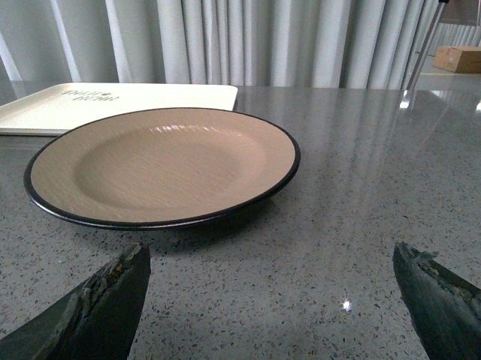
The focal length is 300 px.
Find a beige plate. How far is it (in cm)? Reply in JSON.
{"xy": [162, 162], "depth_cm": 30.1}
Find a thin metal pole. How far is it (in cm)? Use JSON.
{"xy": [426, 43], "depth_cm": 62.9}
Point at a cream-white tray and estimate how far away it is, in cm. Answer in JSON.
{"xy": [113, 102], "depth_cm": 55.1}
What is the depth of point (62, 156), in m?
0.260
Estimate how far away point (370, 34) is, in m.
0.619
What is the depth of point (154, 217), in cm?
18.8
